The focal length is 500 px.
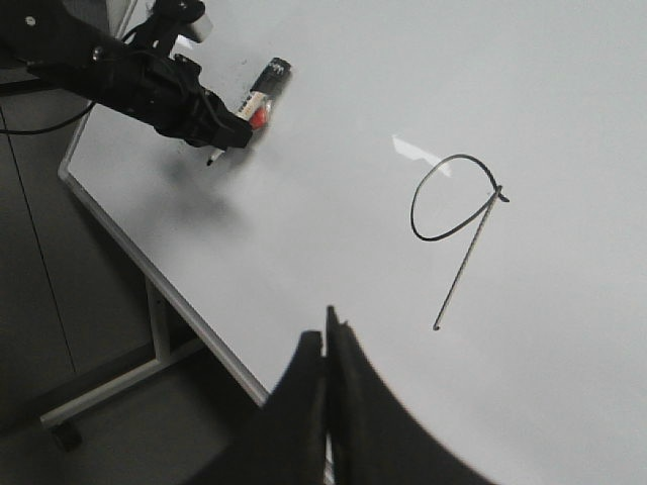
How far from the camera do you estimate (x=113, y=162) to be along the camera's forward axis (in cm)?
74.2

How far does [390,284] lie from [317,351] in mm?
350

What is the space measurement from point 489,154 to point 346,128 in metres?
0.149

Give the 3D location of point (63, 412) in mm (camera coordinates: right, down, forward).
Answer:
(-597, 422, 1166)

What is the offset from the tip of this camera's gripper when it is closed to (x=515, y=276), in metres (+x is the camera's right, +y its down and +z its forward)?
(0.145, 0.003, 0.263)

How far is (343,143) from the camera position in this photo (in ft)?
1.629

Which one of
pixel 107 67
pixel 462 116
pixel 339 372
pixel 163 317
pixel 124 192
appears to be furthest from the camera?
pixel 163 317

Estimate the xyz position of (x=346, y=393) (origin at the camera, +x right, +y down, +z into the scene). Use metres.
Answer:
(0.004, 0.027, 0.084)

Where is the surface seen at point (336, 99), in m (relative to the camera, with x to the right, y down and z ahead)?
(0.016, -0.134, 0.509)

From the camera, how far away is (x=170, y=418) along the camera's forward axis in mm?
1276

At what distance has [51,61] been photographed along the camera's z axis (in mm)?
344

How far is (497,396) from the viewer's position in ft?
1.227

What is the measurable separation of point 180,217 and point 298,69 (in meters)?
0.237

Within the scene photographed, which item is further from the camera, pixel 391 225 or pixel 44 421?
pixel 44 421

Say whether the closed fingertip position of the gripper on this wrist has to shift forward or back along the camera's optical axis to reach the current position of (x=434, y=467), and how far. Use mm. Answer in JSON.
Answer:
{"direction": "back", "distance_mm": 53}

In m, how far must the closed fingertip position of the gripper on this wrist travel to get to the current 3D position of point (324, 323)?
0.365

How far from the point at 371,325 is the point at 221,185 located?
0.853ft

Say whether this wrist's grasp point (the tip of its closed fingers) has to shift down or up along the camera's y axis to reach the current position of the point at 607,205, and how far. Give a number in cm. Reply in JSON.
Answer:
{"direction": "up", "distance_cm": 4.9}

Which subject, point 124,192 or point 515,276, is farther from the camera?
point 124,192

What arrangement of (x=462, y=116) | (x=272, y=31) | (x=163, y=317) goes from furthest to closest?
1. (x=163, y=317)
2. (x=272, y=31)
3. (x=462, y=116)

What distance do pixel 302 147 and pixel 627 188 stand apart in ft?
0.982

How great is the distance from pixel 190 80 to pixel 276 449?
16.62 inches

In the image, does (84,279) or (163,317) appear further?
(163,317)

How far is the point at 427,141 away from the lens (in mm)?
441

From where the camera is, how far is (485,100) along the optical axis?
414mm

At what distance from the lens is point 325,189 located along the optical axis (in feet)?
1.645

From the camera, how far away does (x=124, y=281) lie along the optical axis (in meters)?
1.150
